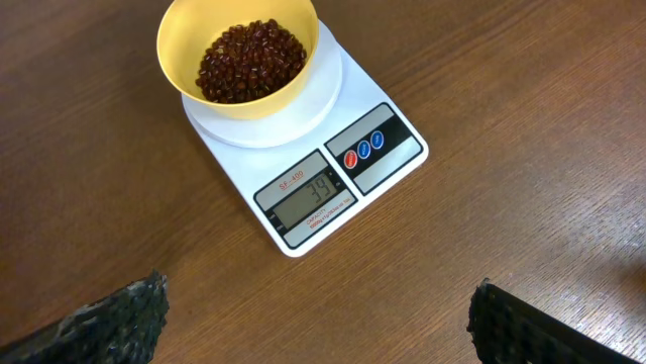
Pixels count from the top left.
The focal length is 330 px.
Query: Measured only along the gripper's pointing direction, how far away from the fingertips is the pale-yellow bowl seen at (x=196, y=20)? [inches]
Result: ~8.8 in
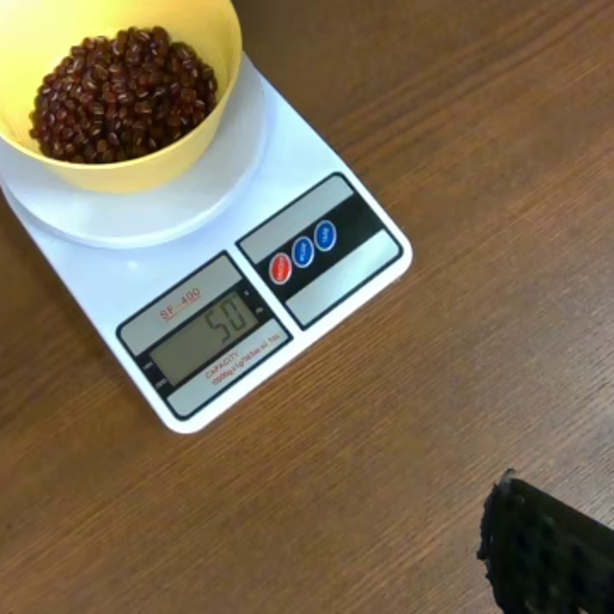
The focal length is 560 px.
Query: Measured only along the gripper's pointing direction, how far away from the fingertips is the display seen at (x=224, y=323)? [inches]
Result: ~6.7 in
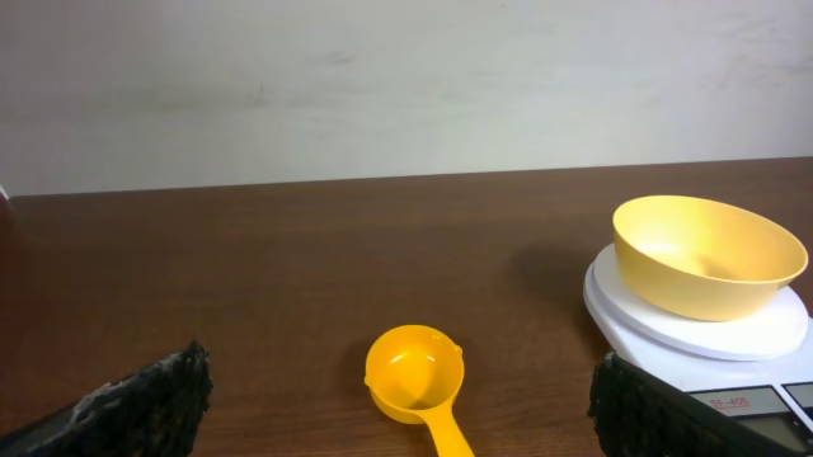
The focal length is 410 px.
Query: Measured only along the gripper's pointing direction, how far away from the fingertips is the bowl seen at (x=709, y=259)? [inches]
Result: ~9.0 in
